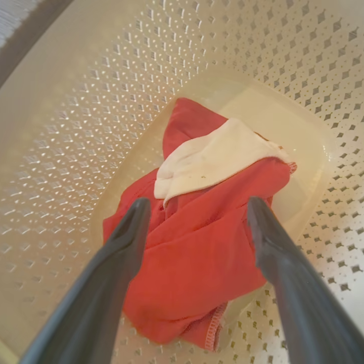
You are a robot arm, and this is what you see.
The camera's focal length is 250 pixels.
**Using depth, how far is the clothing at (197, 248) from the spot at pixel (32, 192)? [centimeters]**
Close to 12.5 centimeters.

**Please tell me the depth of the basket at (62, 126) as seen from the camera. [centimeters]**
The basket at (62, 126) sits about 18.1 centimeters away.

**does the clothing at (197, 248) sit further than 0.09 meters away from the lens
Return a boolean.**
True

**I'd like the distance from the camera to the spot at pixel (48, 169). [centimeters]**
About 19.1 centimeters from the camera.

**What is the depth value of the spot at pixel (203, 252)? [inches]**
Looks like 6.9 inches.

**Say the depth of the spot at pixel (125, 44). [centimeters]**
About 17.5 centimeters.

